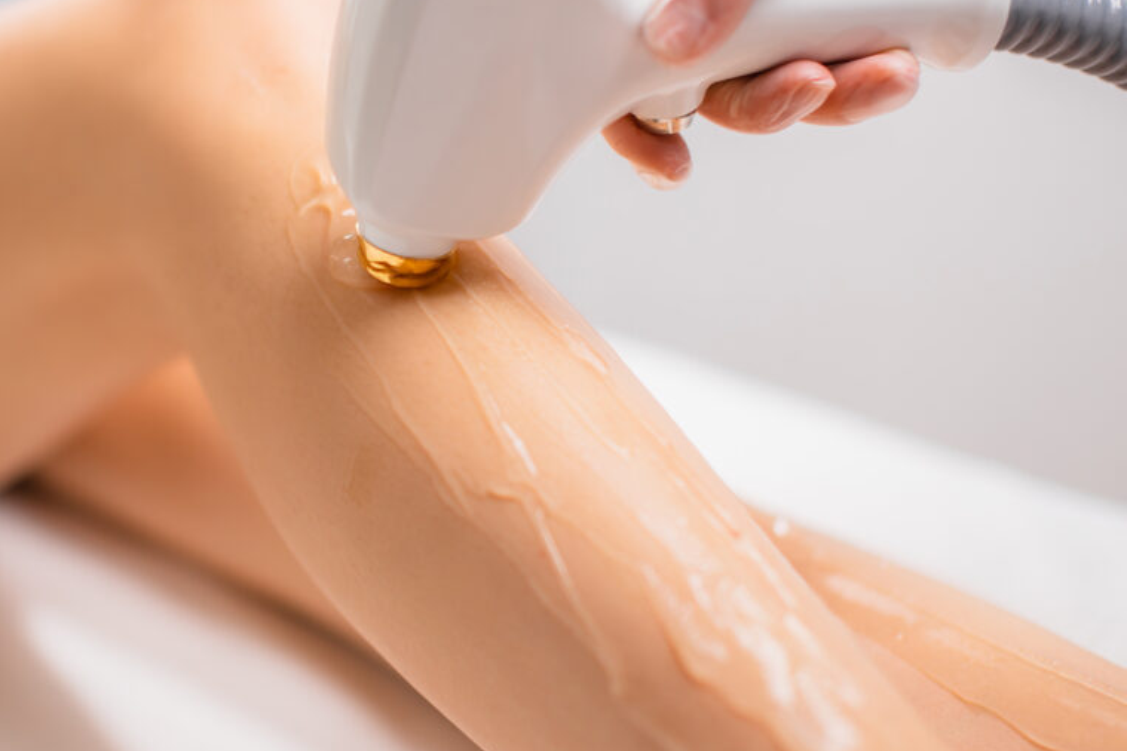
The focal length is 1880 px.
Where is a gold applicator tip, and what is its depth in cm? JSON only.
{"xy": [403, 266], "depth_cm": 57.5}
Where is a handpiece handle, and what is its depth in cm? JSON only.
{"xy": [836, 5], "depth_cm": 55.8}
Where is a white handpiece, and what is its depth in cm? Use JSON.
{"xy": [570, 6], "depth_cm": 52.4}
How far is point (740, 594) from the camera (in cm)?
53.1
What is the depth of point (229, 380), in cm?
60.1
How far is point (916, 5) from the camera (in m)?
0.564
